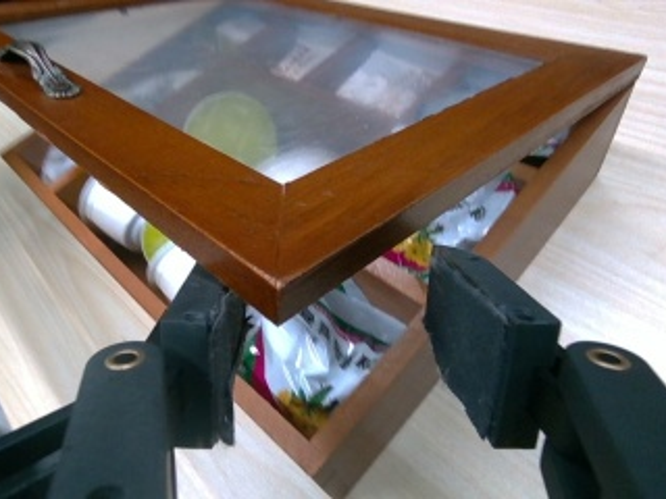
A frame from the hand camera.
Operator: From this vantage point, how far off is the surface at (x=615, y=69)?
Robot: Approximately 18.4 cm
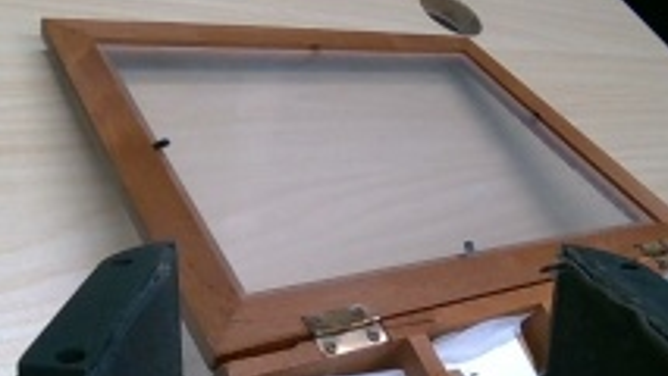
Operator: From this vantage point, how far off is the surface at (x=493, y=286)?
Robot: Approximately 24.6 cm
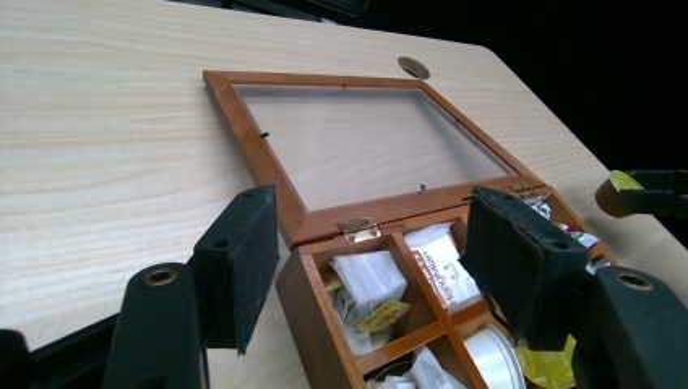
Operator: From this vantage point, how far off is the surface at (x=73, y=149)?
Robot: Approximately 22.5 cm
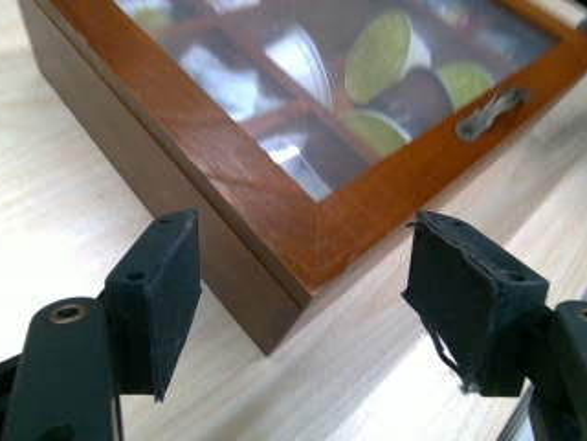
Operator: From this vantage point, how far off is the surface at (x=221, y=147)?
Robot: Approximately 13.0 cm
